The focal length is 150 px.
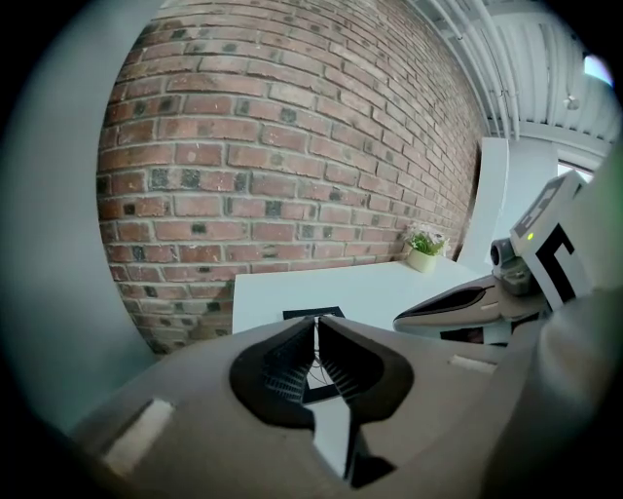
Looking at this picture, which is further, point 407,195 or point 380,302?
point 407,195

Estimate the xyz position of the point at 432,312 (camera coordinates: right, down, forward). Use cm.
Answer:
(10.5, 5.8, 10.3)

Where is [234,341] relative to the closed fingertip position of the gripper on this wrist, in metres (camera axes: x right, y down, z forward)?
(-0.049, -0.004, -0.047)

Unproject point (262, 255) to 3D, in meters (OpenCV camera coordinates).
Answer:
(-0.136, 0.024, 0.375)

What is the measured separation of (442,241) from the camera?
48.5cm

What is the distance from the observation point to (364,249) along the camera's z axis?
20.68 inches

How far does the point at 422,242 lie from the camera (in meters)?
0.520

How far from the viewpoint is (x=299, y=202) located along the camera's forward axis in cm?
36.5

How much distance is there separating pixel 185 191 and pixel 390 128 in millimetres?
624

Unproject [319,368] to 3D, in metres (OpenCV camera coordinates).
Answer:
(0.008, 0.159, 0.159)

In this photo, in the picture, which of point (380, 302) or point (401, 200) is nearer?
point (380, 302)

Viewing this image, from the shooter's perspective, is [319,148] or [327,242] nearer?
[319,148]

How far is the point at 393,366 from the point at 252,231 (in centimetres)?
36.0

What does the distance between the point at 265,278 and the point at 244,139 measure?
32.5 centimetres

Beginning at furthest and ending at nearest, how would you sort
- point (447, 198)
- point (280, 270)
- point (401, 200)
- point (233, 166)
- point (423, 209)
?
point (447, 198) → point (423, 209) → point (401, 200) → point (280, 270) → point (233, 166)

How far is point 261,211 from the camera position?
1.096ft

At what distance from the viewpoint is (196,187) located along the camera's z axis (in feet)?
0.832

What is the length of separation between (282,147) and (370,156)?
0.270m

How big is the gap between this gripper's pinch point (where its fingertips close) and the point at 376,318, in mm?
224

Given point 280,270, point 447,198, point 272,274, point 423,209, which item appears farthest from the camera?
point 447,198

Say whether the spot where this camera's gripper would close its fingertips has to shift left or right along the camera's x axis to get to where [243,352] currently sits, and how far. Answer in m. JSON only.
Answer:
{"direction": "left", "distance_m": 0.040}

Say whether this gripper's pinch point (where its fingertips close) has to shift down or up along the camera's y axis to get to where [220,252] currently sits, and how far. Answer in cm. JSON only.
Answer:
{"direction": "up", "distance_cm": 3.9}

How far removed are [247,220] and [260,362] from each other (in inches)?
12.98

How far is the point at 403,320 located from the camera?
0.122 metres

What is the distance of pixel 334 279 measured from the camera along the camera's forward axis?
40.3 centimetres

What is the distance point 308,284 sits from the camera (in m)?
0.360

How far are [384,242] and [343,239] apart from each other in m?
0.217
